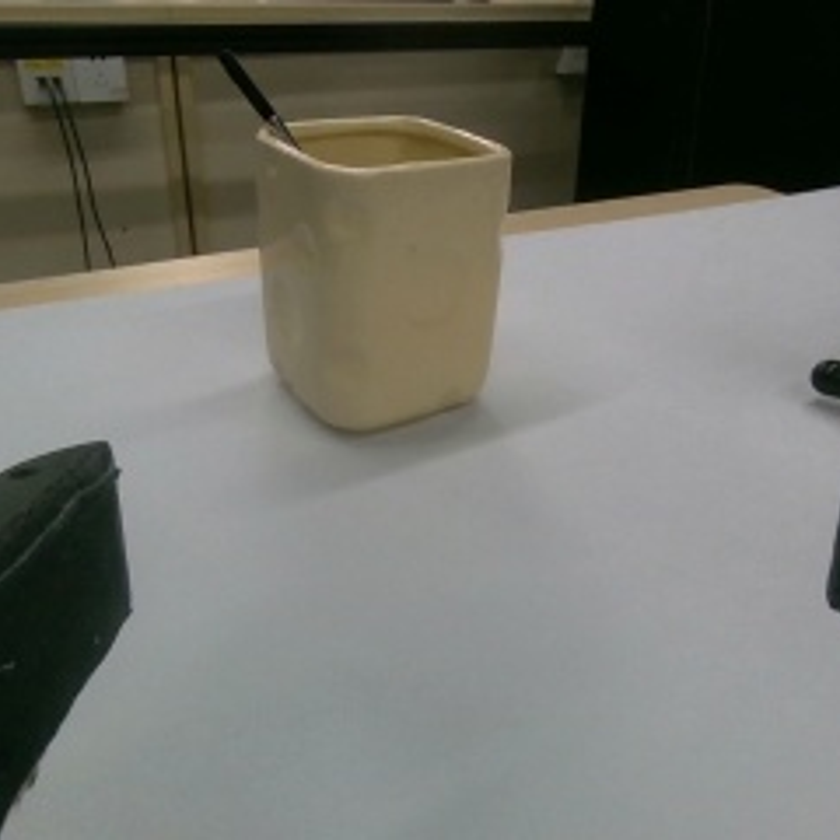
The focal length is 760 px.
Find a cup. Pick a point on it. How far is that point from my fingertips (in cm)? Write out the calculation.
Where the fingertips would meet: pixel (468, 470), depth ≈ 11.4 cm
Cup: pixel (379, 201), depth ≈ 25.7 cm
Forward = object depth - fingertip depth = 25.7 - 11.4 = 14.3 cm
Right of the fingertips ≈ -1.8 cm
Down from the fingertips ≈ -8.1 cm
Straight-line distance = √(forward² + right² + down²) = √(14.3² + (-1.8)² + (-8.1)²) = 16.5 cm
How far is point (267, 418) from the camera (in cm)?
32.2
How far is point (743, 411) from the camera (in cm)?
34.3
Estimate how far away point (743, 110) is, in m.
1.364
